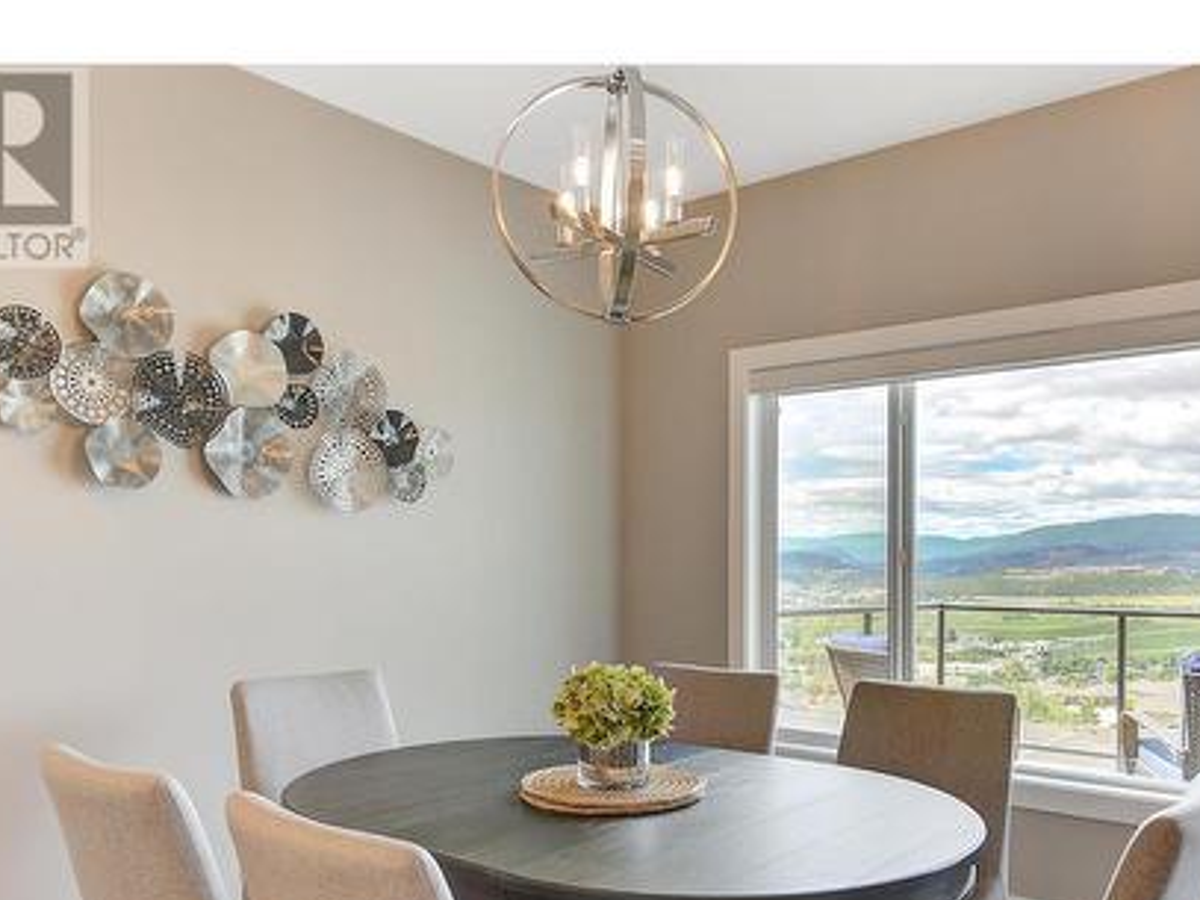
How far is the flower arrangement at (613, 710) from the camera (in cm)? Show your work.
Edges: (552, 705), (674, 705)
Actual size ≈ 24.2 cm
Apparent size = 674 − 552 = 122 px
Focal length ≈ 1000 px
Distance from the camera = focal length × actual size ÷ apparent size = 1000 × 24.2 ÷ 122 = 198.4 cm
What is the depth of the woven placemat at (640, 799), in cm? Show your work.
Edges: (517, 788), (705, 790)
Actual size ≈ 36.7 cm
Apparent size = √((705 − 517)² + (790 − 788)²) = 188 px
Distance from the camera = focal length × actual size ÷ apparent size = 1000 × 36.7 ÷ 188 = 195.2 cm
